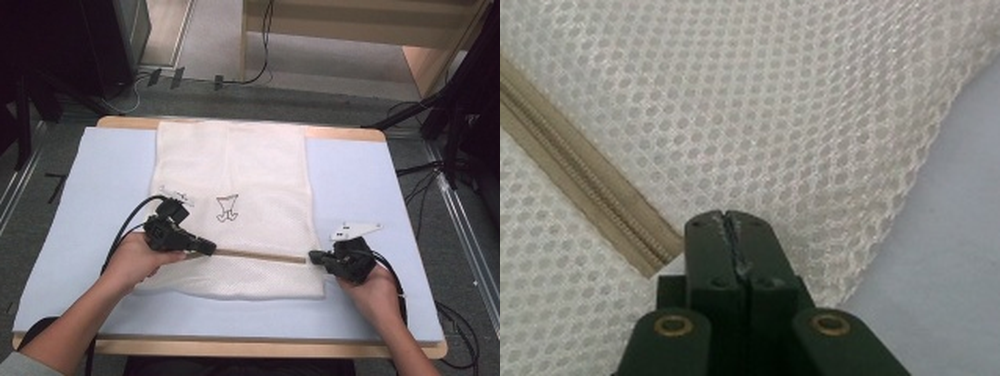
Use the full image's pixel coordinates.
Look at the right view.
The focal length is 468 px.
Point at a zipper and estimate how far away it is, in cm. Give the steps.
Location: (533, 110)
Endpoints: (508, 134), (545, 98)
Span in pixels = √((545 - 508)² + (134 - 98)²) = 52 px
Real span ≈ 1.4 cm
Distance from the camera = focal length · real span / span in pixels = 468 · 1.4 / 52 = 12.6 cm
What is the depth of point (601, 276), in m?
0.098
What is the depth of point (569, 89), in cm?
12.5
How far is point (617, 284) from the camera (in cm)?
9.7
